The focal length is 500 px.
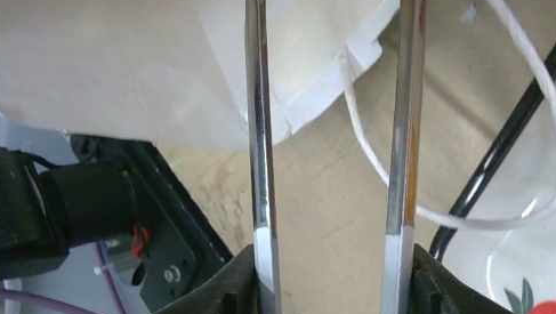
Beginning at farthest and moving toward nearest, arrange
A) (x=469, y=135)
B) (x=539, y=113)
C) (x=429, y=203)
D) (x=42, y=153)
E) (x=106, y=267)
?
(x=42, y=153), (x=106, y=267), (x=429, y=203), (x=469, y=135), (x=539, y=113)

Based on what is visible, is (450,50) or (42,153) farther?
(42,153)

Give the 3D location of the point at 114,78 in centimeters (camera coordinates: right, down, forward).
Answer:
(-6.9, -3.3, 22.5)

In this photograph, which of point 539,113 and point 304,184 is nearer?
point 539,113

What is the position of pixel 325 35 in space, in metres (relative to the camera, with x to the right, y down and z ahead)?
(0.025, -0.061, 0.256)

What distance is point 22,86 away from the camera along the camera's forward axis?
0.634 ft

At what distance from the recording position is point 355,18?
9.45 inches

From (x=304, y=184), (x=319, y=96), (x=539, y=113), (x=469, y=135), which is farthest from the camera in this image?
(x=304, y=184)

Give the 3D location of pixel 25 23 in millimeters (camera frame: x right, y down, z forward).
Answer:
(-94, -50, 203)

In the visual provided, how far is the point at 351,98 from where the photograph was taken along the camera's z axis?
250 mm

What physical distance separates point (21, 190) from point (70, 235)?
5.0 centimetres

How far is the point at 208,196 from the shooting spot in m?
0.366

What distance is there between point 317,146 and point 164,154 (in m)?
0.166

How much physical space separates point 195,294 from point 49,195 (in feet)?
0.997

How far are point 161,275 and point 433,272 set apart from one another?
0.336 meters

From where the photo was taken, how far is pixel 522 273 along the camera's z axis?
0.194m

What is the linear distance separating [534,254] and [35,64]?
20.9cm

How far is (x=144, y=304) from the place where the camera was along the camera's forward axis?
1.513ft

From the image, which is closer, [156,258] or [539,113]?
[539,113]

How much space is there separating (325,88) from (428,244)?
3.61 inches

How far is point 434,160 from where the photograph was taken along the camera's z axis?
0.222 meters

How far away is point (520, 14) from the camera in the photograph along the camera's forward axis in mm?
184

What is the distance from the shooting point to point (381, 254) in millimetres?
254
